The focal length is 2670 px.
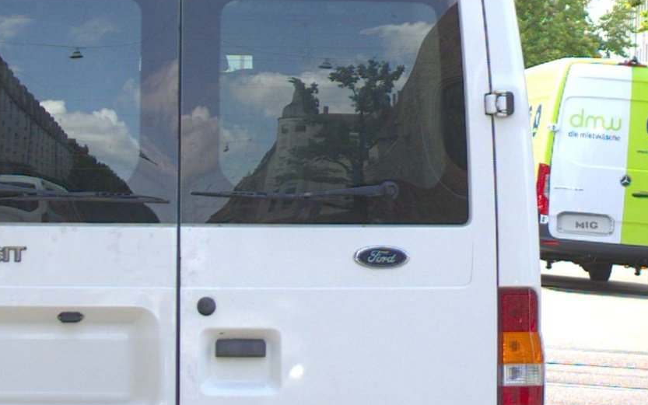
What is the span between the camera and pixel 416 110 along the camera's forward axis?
9.33m

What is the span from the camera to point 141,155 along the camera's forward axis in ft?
30.4

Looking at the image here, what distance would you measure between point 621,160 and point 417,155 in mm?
20300

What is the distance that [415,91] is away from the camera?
9237 mm

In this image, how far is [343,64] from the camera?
9.31 m

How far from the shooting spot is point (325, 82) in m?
9.37

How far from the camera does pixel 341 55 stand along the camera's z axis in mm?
9272

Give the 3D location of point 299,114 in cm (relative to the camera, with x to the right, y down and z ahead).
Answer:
(-9, -30, 923)

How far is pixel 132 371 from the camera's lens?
6.80m

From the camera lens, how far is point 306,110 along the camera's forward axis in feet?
30.7

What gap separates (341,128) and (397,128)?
20 cm

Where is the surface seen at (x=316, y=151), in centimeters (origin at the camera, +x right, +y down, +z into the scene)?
(-2, -17, 922)

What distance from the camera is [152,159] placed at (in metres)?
9.19

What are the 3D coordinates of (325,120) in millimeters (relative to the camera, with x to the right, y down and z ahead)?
(5, -286, 9292)

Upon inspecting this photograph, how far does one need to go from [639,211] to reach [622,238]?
0.35 metres
